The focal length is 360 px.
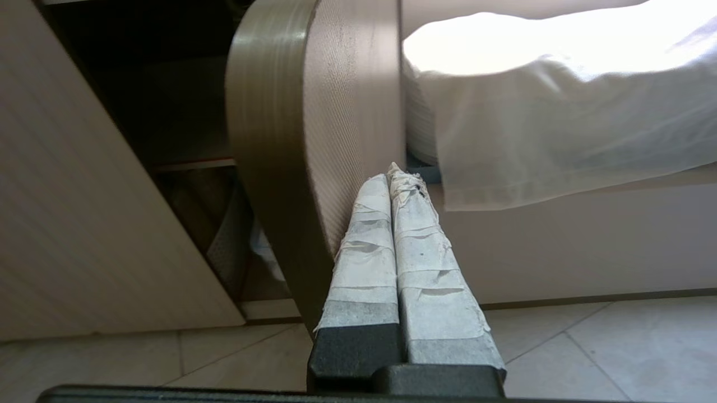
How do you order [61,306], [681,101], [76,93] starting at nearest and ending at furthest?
[76,93] → [681,101] → [61,306]

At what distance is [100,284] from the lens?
31.24 inches

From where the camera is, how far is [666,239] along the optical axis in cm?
74.5

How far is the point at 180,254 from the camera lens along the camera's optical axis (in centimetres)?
71.8

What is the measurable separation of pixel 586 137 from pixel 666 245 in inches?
14.09

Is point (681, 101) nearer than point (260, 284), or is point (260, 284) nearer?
point (681, 101)

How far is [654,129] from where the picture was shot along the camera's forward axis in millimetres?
614

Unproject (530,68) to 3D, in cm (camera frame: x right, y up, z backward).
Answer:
(27.2, 21.1, -56.8)

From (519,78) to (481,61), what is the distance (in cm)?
6.7

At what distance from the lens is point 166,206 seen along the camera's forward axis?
624mm

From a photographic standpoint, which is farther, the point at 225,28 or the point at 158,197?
the point at 225,28

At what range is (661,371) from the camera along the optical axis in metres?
0.795

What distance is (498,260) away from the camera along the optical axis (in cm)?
78.0

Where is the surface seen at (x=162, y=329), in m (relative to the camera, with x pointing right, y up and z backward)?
(-0.521, -0.340, -0.953)

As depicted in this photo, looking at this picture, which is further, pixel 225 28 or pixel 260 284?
pixel 260 284

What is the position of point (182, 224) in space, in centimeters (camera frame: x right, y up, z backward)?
(-32.4, -4.3, -66.3)

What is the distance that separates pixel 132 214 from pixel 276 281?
41.3 cm

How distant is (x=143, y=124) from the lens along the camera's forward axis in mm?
837

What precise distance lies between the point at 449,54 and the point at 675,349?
0.858m

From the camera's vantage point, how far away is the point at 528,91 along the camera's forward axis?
0.580 m

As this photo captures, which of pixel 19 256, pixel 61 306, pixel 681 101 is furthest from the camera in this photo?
pixel 61 306

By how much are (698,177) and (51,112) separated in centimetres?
104.9

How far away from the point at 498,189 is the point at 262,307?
641mm
